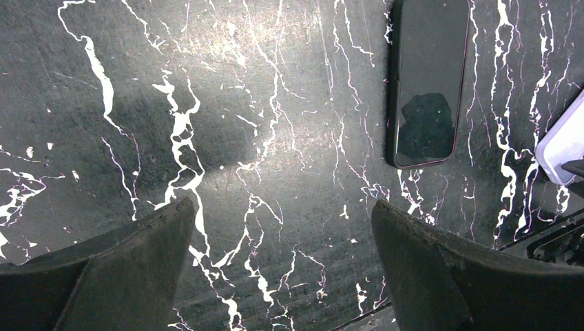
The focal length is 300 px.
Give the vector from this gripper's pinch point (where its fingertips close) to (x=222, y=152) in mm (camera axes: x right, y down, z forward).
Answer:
(-47, -30, 80)

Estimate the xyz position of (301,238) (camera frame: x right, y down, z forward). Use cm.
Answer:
(1.3, 6.5, 27.4)

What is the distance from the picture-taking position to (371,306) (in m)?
0.33

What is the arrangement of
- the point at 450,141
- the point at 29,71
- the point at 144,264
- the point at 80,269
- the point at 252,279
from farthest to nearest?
1. the point at 450,141
2. the point at 252,279
3. the point at 29,71
4. the point at 144,264
5. the point at 80,269

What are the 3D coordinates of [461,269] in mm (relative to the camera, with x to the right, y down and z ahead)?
(43, 25, 73)

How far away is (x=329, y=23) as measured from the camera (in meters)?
0.23

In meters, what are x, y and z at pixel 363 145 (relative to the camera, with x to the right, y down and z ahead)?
(0.070, -0.021, 0.270)

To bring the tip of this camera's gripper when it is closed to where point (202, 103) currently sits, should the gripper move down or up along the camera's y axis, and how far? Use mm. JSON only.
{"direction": "up", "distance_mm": 64}

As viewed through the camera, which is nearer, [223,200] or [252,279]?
[223,200]

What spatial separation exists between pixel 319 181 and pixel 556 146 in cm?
30.9

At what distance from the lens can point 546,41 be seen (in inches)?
12.29

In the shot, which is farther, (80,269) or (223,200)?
(223,200)

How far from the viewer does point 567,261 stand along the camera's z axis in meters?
0.42

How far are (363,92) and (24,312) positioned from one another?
0.820ft

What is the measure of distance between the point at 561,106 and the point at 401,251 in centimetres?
38.3

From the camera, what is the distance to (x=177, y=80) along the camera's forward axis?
20.6 centimetres

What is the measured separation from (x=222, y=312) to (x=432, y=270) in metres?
0.23

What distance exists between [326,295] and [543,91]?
1.081 feet

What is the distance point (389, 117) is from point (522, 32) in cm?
17.5

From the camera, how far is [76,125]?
0.19 metres

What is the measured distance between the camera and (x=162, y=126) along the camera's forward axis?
21.1 cm

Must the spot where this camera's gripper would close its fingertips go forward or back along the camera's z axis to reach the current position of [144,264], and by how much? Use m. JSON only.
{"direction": "back", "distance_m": 0.052}

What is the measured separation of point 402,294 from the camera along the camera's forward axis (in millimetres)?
110

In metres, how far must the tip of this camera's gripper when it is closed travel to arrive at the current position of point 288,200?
0.11

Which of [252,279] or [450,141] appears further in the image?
[450,141]

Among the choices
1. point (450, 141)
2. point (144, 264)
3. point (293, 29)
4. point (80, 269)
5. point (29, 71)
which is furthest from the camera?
point (450, 141)

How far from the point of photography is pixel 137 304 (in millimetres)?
92
